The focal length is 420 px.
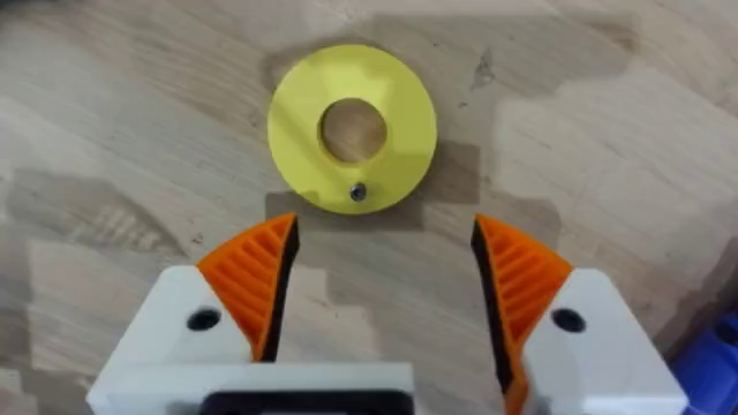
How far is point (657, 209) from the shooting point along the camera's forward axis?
0.24 metres

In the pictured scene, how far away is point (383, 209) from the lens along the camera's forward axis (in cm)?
24.9

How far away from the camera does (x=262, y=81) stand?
0.23 meters

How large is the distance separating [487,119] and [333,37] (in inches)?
3.69

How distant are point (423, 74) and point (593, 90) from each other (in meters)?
0.09

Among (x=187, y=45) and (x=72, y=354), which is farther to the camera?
(x=72, y=354)

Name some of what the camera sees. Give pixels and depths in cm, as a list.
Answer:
- screw (359, 191): 22.5 cm
- yellow disc (352, 128): 23.3 cm

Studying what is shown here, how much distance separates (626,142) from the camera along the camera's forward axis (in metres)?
0.23

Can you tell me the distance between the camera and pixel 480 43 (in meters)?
0.22

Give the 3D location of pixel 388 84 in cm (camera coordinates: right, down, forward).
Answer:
(0.7, -5.9, 21.3)

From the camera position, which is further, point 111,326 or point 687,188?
point 111,326

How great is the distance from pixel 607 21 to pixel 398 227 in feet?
0.51

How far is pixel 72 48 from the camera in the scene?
22.7cm

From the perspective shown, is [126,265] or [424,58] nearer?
[424,58]

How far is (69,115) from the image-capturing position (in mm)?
237

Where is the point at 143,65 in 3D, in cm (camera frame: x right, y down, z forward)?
(-12.5, -7.4, 22.8)

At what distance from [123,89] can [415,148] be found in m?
0.16

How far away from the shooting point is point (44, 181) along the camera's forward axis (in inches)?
9.76
